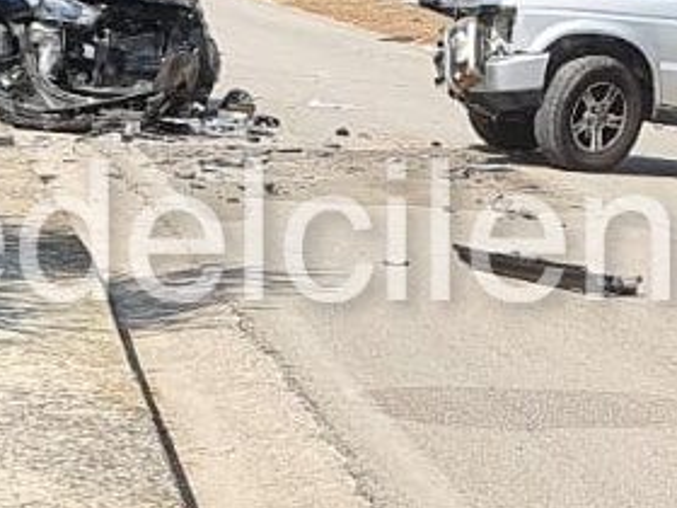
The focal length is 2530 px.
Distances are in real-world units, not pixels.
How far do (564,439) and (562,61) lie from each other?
846cm

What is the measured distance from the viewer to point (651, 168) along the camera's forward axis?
17.5 metres

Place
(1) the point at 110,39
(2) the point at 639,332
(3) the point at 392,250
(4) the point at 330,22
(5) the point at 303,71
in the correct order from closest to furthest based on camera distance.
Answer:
1. (2) the point at 639,332
2. (3) the point at 392,250
3. (1) the point at 110,39
4. (5) the point at 303,71
5. (4) the point at 330,22

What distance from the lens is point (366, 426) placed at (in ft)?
27.2

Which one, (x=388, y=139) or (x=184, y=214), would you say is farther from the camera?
(x=388, y=139)

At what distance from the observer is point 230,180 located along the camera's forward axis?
14686 mm

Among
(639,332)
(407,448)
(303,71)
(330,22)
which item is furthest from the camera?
(330,22)

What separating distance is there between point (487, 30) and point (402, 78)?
7989 millimetres

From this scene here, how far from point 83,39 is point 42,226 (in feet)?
17.0

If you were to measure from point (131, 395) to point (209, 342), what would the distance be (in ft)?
5.89

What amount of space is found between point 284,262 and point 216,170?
334 centimetres

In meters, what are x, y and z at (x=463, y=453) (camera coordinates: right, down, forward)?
(0.39, 0.62, 7.95)

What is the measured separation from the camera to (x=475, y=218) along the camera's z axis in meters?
13.8

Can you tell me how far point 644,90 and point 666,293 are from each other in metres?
5.04

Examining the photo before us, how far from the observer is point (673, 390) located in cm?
917

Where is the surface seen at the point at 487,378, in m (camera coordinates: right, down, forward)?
(0.53, 0.45, 9.19)

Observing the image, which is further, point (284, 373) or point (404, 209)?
point (404, 209)

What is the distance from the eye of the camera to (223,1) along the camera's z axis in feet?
143

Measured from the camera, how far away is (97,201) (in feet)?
44.2

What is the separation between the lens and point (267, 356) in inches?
371

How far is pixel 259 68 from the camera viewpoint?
79.1 feet

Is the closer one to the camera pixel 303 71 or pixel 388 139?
pixel 388 139

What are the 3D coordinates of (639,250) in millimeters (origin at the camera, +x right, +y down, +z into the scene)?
(1530, -20, 13047)
